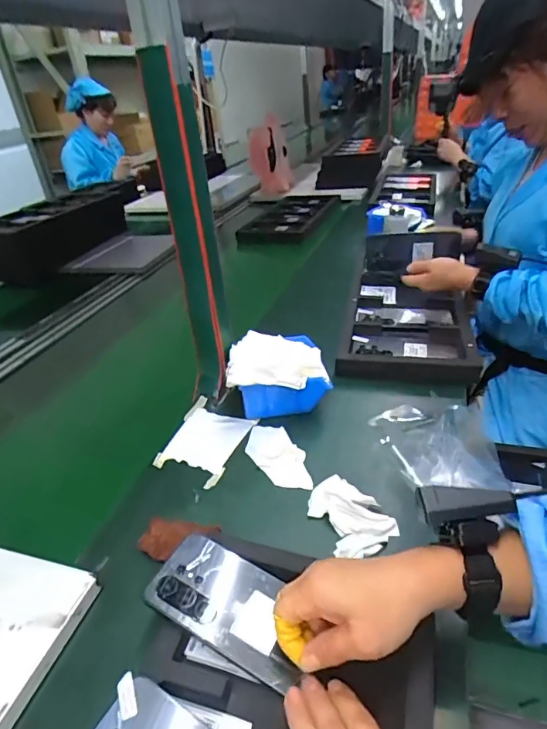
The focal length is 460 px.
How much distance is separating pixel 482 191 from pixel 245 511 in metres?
1.641

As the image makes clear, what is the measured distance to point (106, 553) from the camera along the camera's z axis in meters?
0.486

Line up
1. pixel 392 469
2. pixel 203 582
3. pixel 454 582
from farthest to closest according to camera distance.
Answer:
pixel 392 469 > pixel 203 582 > pixel 454 582

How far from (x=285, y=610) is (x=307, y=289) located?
738mm

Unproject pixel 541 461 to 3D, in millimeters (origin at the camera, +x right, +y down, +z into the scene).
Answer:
(414, 150, 708)

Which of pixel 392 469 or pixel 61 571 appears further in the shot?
pixel 392 469

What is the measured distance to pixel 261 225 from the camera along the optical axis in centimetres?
145.3

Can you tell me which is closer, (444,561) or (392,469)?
(444,561)

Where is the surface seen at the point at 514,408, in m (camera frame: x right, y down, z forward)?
(0.475, 0.086, 0.901)

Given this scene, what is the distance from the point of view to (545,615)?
1.043 feet

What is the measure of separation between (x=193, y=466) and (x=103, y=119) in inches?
90.88

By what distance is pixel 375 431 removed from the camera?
0.622m

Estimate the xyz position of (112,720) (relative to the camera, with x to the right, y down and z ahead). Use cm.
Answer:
(-11.4, 25.3, 32.5)

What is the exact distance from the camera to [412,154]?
7.435ft

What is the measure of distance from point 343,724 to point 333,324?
74.6 centimetres

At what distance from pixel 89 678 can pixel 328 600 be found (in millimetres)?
221

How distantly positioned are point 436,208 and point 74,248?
4.459ft

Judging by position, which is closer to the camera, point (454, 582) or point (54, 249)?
point (454, 582)

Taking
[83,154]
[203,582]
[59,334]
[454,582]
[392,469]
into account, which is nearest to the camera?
[454,582]

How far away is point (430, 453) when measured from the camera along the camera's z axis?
571mm

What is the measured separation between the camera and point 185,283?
64.8 centimetres

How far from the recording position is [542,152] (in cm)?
82.9

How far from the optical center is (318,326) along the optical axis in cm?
97.4
